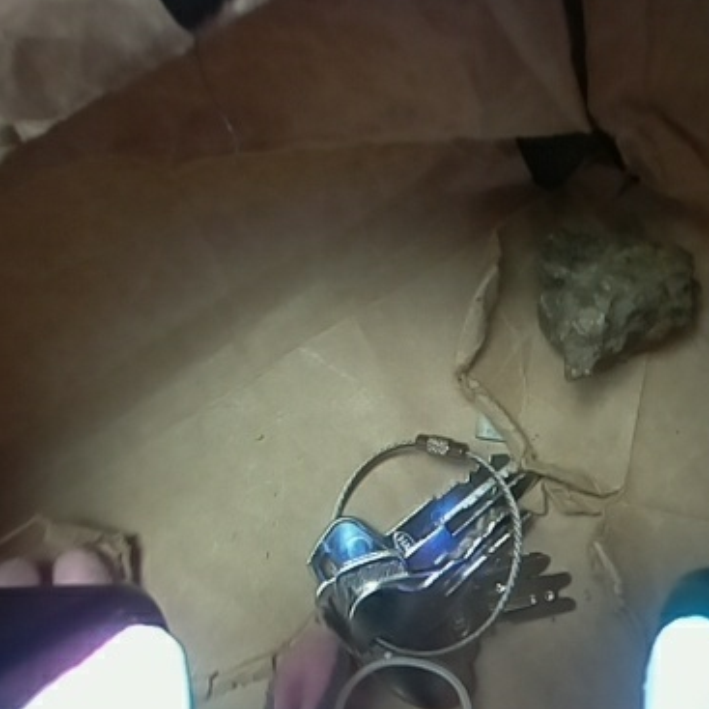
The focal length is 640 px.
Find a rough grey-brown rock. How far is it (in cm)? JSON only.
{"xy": [617, 294], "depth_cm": 13.0}
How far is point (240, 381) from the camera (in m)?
0.163
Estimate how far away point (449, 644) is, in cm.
14.3
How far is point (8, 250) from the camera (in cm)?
12.5
